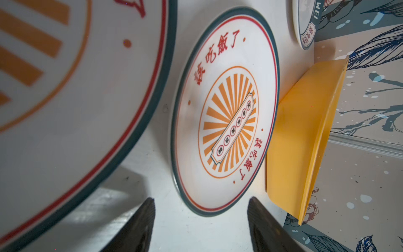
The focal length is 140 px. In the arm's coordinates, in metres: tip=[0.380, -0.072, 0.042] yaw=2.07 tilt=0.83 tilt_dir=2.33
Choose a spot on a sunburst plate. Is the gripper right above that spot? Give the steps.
Sunburst plate: pixel (226, 122)
Where the gripper would land: (185, 193)
Error right in the image: about 0.064 m
Error up in the image: about 0.037 m
Image right, in the arm's axes = (cos(yaw), sin(yaw)) = (cos(2.07), sin(2.07)) = (-0.479, 0.878)
Image up, in the arm's axes = (-sin(yaw), cos(yaw)) = (-0.878, -0.479)
Move = error right * image right + error up * image up = 0.064 * (-0.479, 0.878) + 0.037 * (-0.878, -0.479) = (-0.063, 0.038) m
New position = tip + move = (0.380, -0.072) + (-0.063, 0.038) = (0.317, -0.034) m
Length of the move = sqrt((-0.063)^2 + 0.038^2) = 0.074 m
Lined up (within 0.02 m)? 0.074 >= 0.02, so no
